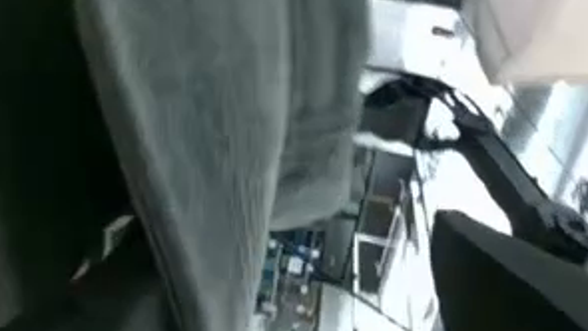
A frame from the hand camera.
Of the point at (539, 50) and the point at (10, 128), the shallower in depth is the point at (10, 128).
Weighing the point at (571, 248) against the point at (517, 308) for camera distance, the nearer is the point at (517, 308).
The point at (222, 208) lies at roughly 9.5 cm from the camera.
The point at (10, 128) and the point at (84, 306) sit about 4.7 cm from each other.
distance from the point at (517, 308) to the point at (222, 208) is roughly 4.1 cm
